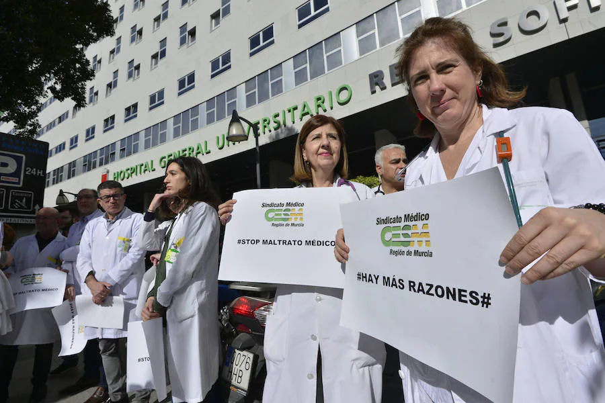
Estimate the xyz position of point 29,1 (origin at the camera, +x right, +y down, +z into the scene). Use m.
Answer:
(-7.12, -5.21, 7.88)

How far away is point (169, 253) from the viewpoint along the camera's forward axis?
262 cm

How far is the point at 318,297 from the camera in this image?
5.86ft

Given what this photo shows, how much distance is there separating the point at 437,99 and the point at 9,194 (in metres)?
7.63

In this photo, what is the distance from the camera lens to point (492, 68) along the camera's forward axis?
129 centimetres

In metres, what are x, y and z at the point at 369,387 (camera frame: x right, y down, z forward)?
(0.36, 1.01, 1.64)

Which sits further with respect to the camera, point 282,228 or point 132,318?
point 132,318

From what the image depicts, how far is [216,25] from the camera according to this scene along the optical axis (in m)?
19.0

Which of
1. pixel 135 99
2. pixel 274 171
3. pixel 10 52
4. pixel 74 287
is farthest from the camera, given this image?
pixel 135 99

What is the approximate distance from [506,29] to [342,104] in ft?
18.9

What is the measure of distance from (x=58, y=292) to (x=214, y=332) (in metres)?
2.27

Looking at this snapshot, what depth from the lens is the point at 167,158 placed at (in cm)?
1991

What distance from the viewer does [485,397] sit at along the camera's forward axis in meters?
0.94

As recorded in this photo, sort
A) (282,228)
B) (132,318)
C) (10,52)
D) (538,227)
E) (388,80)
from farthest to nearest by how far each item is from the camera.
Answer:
(388,80) > (10,52) > (132,318) > (282,228) > (538,227)

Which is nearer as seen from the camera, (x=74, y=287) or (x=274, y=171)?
(x=74, y=287)

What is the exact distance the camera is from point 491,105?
1.26 meters

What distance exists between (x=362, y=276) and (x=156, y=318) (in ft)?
6.15

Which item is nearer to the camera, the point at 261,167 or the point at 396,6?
the point at 396,6

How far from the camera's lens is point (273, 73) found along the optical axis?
15.2m

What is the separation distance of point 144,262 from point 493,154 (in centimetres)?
357

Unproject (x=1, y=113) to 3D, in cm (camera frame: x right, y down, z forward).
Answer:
(-1019, -297, 1024)

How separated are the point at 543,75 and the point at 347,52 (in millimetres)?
6965

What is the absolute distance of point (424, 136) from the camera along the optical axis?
5.33ft
